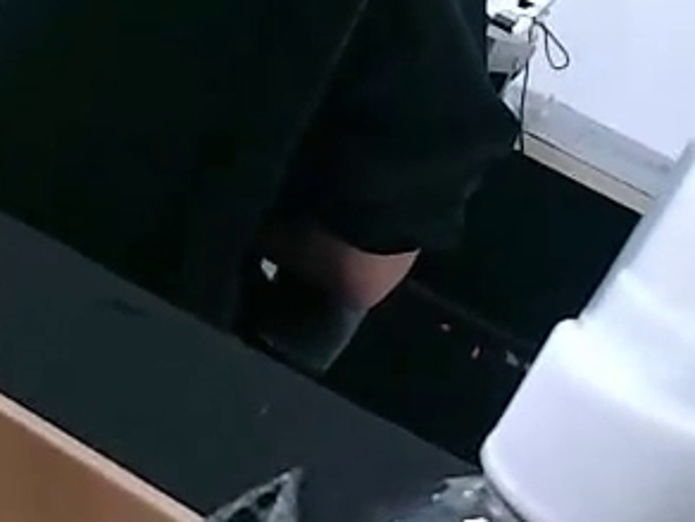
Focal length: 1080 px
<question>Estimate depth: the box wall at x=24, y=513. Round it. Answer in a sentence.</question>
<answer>The box wall at x=24, y=513 sits 0.17 m from the camera.</answer>
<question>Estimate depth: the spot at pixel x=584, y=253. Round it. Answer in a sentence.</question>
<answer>The spot at pixel x=584, y=253 sits 1.64 m from the camera.</answer>
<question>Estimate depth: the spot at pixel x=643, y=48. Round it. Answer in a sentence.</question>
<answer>The spot at pixel x=643, y=48 sits 1.48 m from the camera.</answer>
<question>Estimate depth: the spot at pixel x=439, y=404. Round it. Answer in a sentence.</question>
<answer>The spot at pixel x=439, y=404 sits 1.71 m from the camera.</answer>
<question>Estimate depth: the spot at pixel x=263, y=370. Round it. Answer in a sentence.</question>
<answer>The spot at pixel x=263, y=370 sits 0.32 m from the camera.</answer>
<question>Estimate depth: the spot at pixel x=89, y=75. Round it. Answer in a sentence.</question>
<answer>The spot at pixel x=89, y=75 sits 0.46 m from the camera.</answer>
